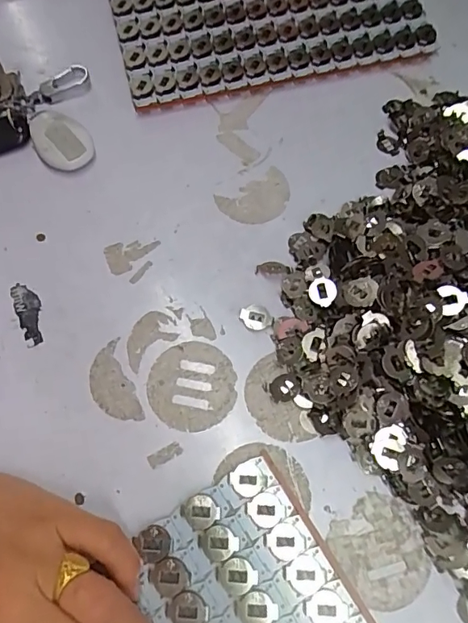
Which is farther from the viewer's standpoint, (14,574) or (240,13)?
(240,13)

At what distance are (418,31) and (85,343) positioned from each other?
35.4cm

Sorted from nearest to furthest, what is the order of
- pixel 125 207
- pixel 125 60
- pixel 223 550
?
pixel 223 550 → pixel 125 207 → pixel 125 60

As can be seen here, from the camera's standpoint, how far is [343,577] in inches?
9.93

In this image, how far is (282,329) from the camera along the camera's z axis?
0.984ft

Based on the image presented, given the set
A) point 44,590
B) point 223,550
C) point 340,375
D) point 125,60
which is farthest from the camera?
point 125,60

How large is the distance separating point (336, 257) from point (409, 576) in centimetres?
18.7

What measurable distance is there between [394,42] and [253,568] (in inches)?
15.41

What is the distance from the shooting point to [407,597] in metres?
0.25

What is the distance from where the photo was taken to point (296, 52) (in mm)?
373

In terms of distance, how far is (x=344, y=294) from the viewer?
29.3 cm

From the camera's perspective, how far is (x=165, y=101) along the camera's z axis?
1.186 feet

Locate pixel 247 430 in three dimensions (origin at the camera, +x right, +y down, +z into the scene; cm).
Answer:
(0.8, 7.0, 28.0)

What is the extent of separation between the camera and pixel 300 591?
244 millimetres

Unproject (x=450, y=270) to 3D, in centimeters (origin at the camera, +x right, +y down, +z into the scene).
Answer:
(12.6, -2.4, 28.0)

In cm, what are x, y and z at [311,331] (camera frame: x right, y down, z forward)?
(4.8, 1.2, 29.4)

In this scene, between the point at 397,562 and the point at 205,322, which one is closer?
the point at 397,562

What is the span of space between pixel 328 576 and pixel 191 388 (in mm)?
124

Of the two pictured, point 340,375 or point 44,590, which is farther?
point 340,375

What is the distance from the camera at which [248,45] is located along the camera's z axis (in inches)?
14.70

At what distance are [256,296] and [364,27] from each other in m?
0.25

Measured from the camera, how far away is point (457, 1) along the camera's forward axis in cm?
39.8

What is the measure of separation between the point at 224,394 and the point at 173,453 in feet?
0.15
